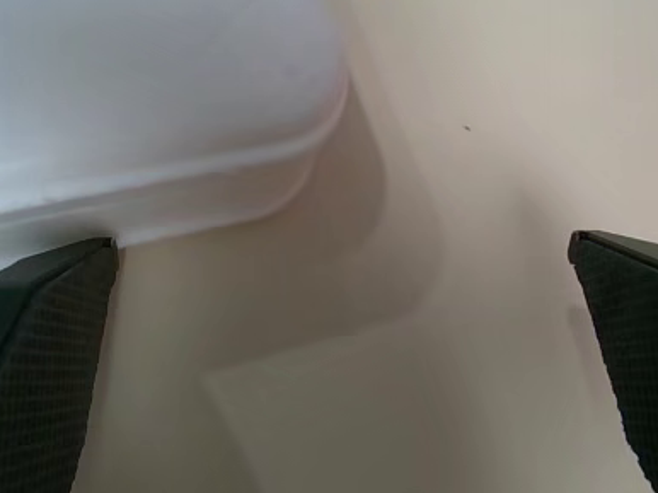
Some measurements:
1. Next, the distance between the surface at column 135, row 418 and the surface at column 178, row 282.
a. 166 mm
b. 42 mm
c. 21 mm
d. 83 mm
c
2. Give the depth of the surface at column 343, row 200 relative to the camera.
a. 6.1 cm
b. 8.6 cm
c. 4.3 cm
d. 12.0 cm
d
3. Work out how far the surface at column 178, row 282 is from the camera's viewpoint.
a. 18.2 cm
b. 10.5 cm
b
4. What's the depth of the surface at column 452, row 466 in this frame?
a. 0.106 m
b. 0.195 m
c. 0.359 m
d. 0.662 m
a
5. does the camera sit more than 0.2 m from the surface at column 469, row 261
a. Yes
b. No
b
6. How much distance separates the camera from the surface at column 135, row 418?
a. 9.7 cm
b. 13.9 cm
a
